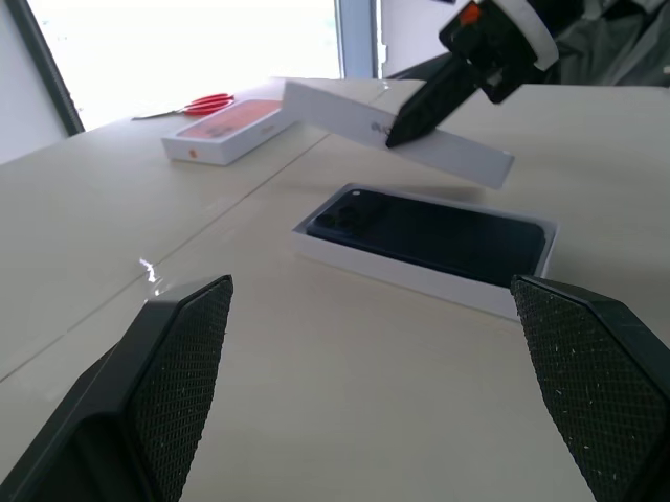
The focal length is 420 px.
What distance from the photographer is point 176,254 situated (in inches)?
13.08

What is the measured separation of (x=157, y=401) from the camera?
6.3 centimetres

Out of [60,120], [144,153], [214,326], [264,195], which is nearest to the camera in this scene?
[214,326]

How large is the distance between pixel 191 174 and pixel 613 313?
45.3cm

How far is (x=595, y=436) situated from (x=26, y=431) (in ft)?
0.841

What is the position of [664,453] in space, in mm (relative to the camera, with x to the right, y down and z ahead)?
(46, 28, 57)

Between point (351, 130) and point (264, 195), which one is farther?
point (264, 195)

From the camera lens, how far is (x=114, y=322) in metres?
0.273

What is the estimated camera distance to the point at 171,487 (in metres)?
0.067

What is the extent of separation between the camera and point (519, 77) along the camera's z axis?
253 mm

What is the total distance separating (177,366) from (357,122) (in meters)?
0.277

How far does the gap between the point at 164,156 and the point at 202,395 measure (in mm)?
494

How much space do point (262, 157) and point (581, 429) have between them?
1.479ft

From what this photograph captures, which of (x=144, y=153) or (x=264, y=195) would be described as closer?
(x=264, y=195)

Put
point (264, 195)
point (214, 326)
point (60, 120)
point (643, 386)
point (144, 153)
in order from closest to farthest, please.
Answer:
point (643, 386) → point (214, 326) → point (264, 195) → point (144, 153) → point (60, 120)

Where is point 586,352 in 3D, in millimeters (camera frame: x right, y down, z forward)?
(46, 18, 74)

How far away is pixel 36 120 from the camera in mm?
785

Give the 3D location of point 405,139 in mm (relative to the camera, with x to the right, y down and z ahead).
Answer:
(52, -84, 305)

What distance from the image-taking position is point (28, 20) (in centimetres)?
76.4

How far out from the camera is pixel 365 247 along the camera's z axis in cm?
28.2

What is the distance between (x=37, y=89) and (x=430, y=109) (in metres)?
0.843

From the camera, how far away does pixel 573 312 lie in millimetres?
79

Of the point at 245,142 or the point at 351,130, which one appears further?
the point at 245,142
